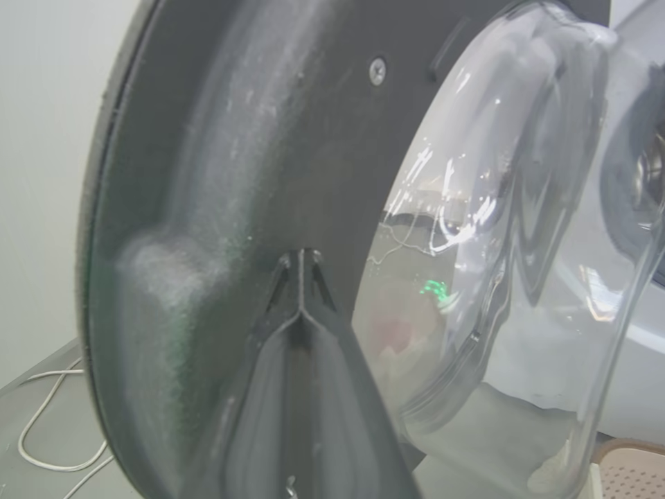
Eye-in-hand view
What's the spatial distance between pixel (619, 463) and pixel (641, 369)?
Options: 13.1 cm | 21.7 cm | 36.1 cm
13.1 cm

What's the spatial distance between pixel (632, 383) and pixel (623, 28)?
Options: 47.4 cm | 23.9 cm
47.4 cm

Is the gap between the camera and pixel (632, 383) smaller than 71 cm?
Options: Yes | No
Yes

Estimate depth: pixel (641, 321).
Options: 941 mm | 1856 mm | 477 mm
477 mm

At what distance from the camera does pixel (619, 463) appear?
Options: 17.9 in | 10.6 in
17.9 in

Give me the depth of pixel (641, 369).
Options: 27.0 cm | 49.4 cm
49.4 cm

